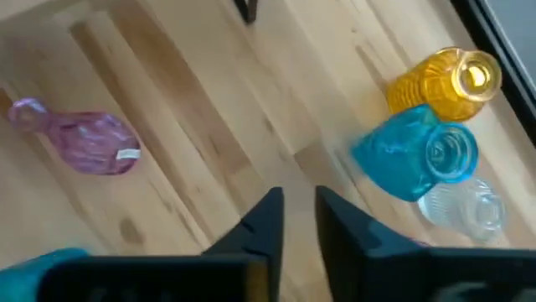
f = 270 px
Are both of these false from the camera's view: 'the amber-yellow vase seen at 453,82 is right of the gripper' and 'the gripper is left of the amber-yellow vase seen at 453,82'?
no

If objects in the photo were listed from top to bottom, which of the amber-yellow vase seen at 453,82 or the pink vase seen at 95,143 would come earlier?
the amber-yellow vase

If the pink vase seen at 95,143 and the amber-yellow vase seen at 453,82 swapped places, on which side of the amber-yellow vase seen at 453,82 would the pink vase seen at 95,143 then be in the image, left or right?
right

